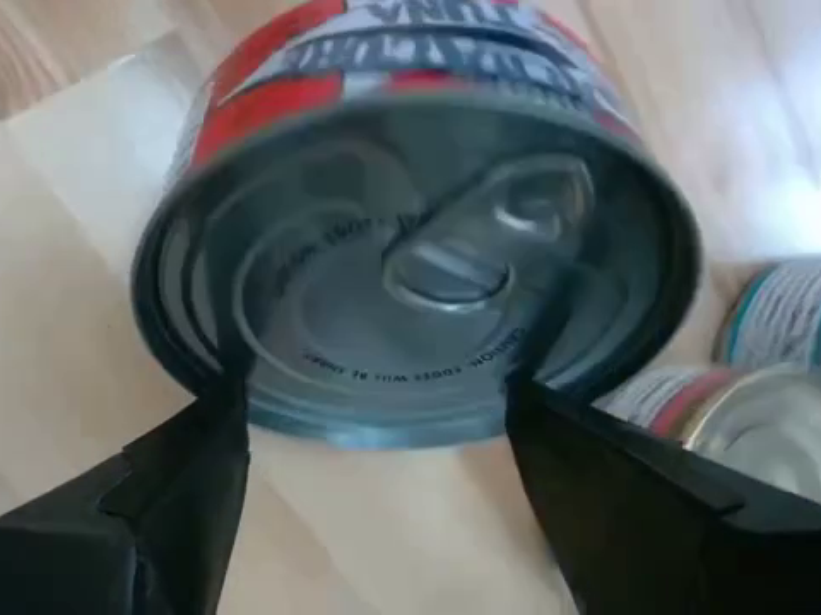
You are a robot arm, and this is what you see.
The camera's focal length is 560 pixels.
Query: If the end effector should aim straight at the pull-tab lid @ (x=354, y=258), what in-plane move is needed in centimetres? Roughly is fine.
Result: left by 1 and up by 3
